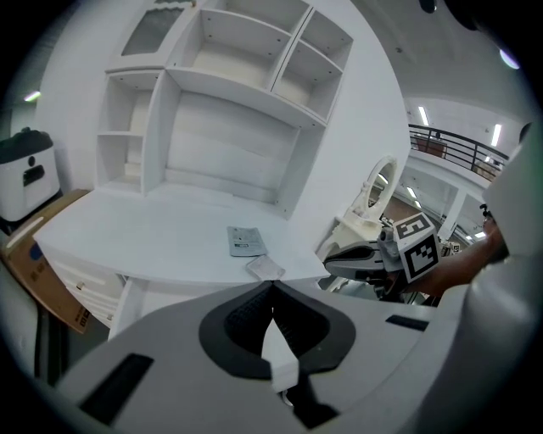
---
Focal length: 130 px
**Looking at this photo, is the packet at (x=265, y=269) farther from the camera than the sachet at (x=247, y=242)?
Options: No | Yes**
No

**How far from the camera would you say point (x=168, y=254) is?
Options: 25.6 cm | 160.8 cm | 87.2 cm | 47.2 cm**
25.6 cm

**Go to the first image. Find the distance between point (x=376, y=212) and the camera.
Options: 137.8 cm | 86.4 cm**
137.8 cm

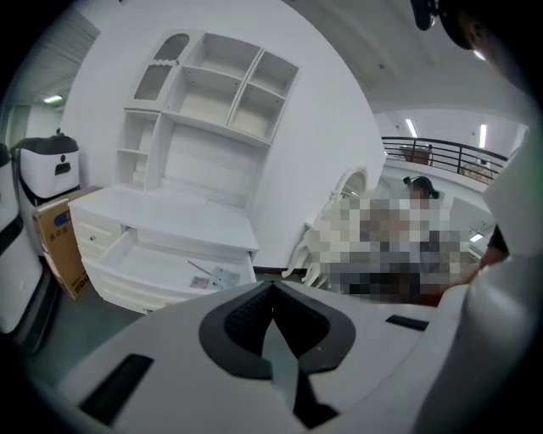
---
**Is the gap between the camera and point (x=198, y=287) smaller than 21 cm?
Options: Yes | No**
No

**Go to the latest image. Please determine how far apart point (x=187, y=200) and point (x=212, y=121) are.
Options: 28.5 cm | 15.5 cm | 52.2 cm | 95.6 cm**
52.2 cm

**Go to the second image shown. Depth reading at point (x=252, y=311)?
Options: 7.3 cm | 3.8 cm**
7.3 cm

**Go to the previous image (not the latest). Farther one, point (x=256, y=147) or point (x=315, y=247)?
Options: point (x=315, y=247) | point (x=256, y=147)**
point (x=315, y=247)

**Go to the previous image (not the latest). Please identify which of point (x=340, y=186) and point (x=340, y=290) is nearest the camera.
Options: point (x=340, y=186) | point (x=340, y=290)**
point (x=340, y=186)

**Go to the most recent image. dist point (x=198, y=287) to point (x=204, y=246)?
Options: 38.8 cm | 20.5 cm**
20.5 cm

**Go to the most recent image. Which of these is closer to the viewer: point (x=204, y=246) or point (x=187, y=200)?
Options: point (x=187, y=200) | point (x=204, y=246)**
point (x=204, y=246)

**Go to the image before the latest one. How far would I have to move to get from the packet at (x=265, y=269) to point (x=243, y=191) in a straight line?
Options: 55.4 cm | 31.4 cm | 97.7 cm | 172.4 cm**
55.4 cm

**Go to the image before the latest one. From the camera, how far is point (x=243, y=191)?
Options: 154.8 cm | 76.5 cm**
76.5 cm

